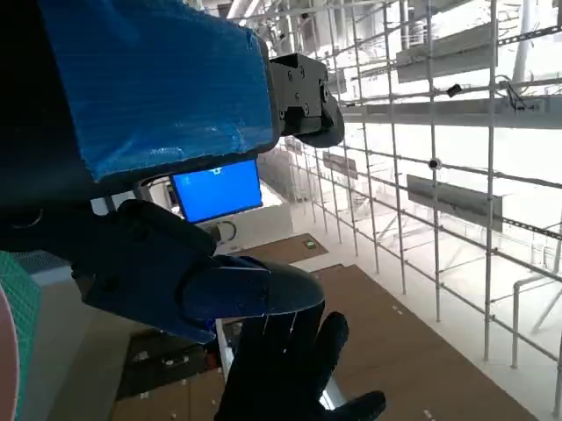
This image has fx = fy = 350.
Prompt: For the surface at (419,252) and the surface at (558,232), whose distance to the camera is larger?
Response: the surface at (419,252)

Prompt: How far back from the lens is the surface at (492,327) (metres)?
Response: 2.61 meters

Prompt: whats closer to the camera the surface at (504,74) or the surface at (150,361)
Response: the surface at (504,74)

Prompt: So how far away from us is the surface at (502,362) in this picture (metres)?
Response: 2.35 meters

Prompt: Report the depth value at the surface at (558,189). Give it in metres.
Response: 2.05 meters

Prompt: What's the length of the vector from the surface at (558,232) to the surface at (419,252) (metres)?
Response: 1.36 meters

